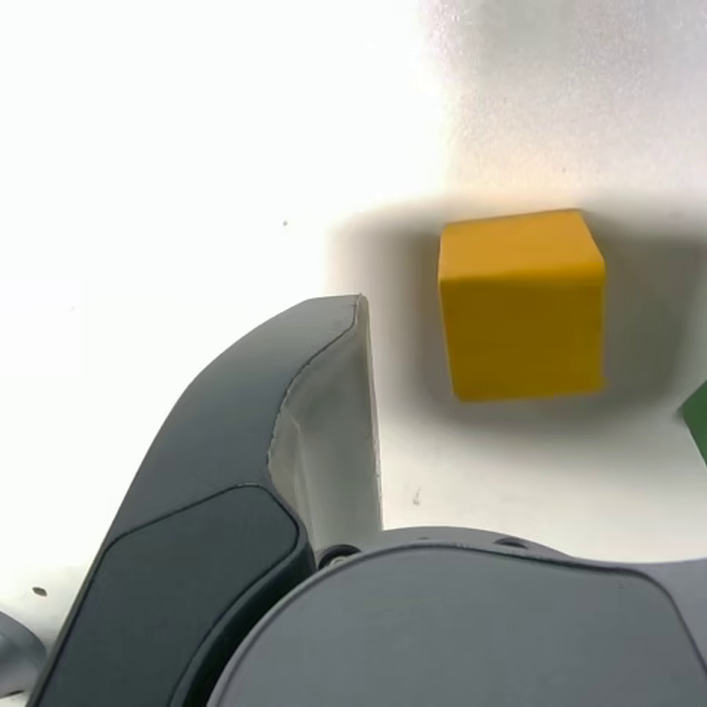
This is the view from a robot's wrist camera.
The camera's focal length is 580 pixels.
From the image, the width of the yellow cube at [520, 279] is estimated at 4.0 centimeters.
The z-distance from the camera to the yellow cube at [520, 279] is 14.3 centimeters.
